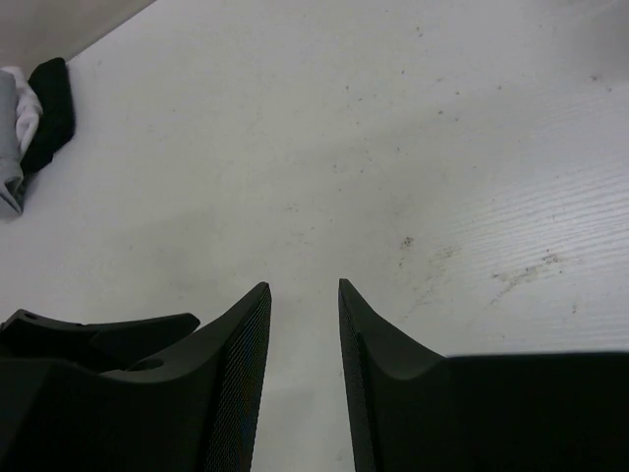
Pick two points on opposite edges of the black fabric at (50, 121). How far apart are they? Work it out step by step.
Real size: about 17.5 cm
Edges: (46, 165), (56, 58)
Size in pixels = sqrt((56 - 46)^2 + (165 - 58)^2) = 107 px
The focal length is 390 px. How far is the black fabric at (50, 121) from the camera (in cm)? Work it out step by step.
Distance = focal length * real size / size in pixels = 390 * 17.5 / 107 = 63.8 cm
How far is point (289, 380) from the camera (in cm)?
32.6
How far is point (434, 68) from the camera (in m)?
0.322
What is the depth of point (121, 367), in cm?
28.0
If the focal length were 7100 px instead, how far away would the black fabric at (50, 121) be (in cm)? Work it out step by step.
Distance = focal length * real size / size in pixels = 7100 * 17.5 / 107 = 1161.2 cm
